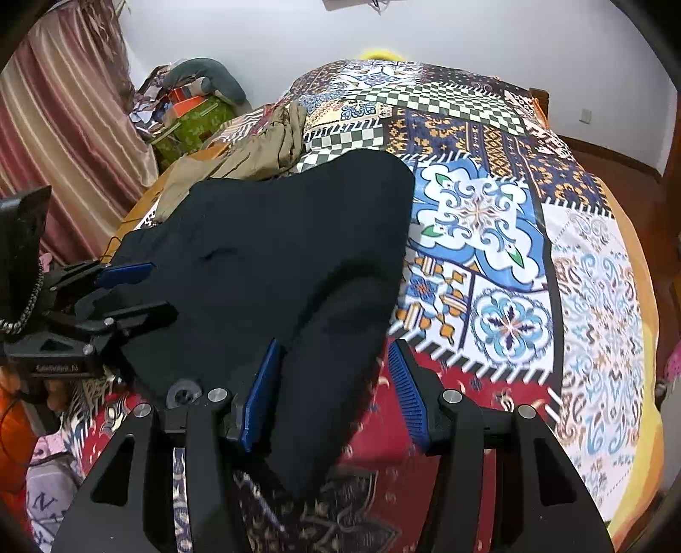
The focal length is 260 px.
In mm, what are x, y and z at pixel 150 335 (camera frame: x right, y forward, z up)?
(-118, 138, -34)

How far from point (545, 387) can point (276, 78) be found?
1.754 metres

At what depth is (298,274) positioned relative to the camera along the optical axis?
13.0 cm

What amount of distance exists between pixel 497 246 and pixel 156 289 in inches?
10.56

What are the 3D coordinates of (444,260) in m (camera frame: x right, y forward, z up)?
(0.078, 0.173, 0.016)

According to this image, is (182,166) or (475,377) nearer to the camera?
(475,377)

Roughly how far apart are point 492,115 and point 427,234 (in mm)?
280

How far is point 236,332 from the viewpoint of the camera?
5.12 inches

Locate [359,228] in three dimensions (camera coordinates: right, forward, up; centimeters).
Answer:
(1.3, 13.1, 2.8)

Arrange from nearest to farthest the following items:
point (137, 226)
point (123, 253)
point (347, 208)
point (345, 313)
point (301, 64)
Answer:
point (345, 313) → point (347, 208) → point (123, 253) → point (137, 226) → point (301, 64)

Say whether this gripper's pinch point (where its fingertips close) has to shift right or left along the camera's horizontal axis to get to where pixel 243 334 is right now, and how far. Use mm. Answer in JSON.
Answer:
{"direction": "left", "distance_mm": 47}

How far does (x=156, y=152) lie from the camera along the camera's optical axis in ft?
4.310

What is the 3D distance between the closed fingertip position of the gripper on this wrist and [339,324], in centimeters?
2.4

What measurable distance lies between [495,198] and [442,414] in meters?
0.197

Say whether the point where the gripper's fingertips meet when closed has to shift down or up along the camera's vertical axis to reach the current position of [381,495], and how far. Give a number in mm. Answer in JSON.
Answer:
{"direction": "down", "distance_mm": 51}

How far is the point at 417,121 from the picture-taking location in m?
0.250

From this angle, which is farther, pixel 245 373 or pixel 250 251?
pixel 250 251

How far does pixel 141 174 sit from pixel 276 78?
1.049m

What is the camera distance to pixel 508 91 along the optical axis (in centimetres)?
32.5

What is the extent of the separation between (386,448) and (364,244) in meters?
0.096

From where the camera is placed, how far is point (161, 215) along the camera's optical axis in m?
0.388

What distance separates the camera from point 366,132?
0.947ft

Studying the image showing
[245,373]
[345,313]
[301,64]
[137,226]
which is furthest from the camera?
[301,64]

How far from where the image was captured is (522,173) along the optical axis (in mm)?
205

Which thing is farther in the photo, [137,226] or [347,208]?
[137,226]

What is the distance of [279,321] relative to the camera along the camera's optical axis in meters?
0.123

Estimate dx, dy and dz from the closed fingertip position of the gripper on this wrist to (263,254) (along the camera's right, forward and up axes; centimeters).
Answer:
(-4.1, 1.7, 5.3)
